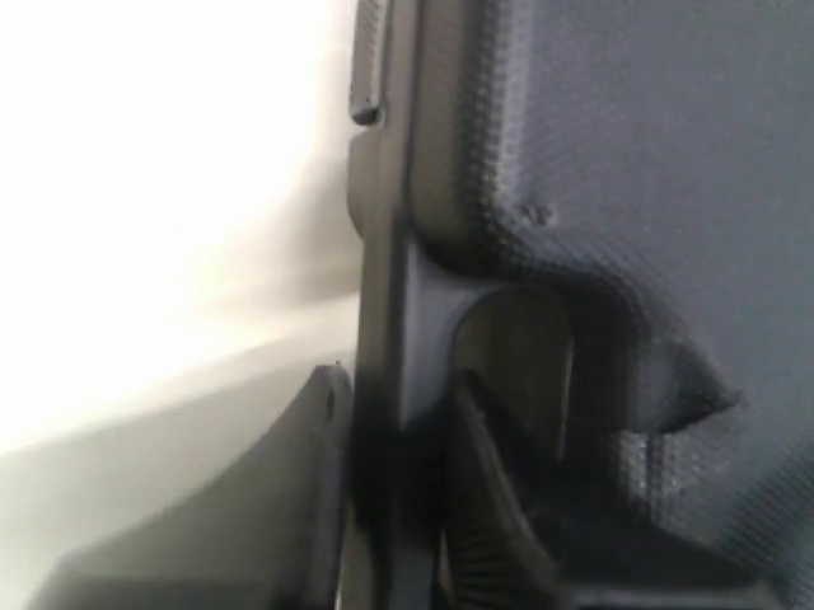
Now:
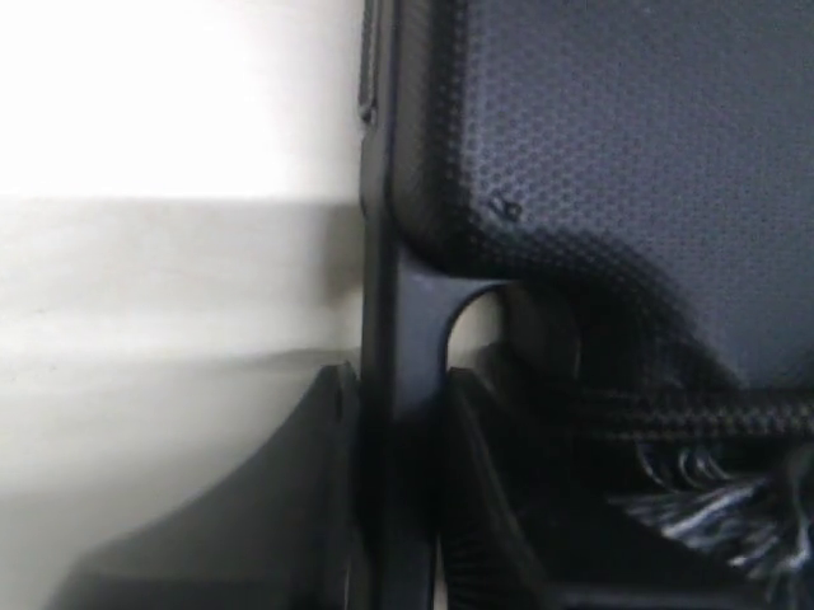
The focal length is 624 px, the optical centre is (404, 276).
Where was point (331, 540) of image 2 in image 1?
on the gripper
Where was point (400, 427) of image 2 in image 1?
on the gripper
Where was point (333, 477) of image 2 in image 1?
on the gripper
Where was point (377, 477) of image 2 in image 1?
on the gripper
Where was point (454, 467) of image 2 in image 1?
on the gripper
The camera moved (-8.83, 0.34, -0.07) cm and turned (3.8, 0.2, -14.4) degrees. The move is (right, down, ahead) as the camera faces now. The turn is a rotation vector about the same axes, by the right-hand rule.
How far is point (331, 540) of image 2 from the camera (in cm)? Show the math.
Same point in image 1: it moves with the camera, so can't triangulate
Estimated depth ≈ 6.1 cm
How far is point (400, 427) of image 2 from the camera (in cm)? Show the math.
Same point in image 1: it moves with the camera, so can't triangulate
Estimated depth ≈ 10.0 cm
